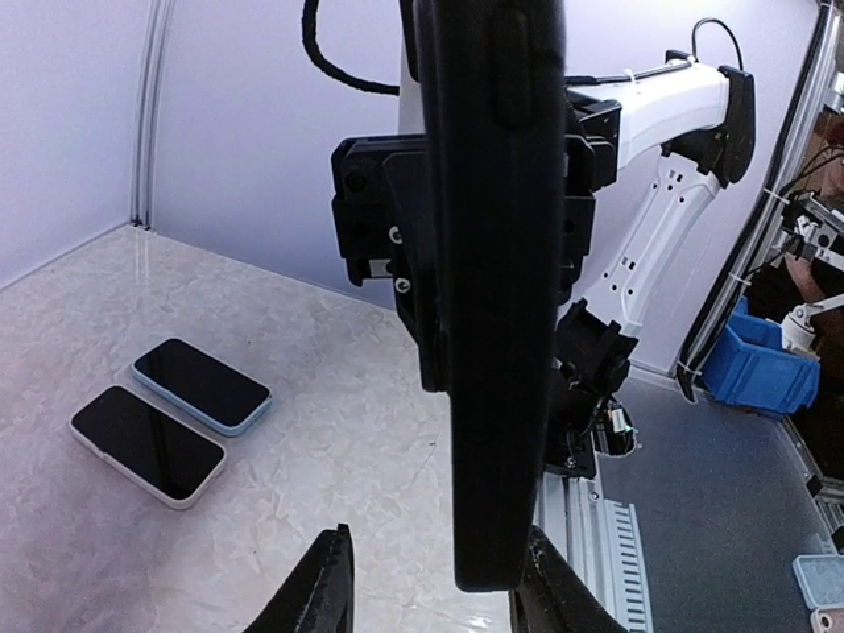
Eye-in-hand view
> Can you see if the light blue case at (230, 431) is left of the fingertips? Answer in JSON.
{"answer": true}
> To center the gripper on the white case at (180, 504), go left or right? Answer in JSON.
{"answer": "left"}
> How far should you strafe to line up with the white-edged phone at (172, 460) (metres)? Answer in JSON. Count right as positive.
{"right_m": -0.215}
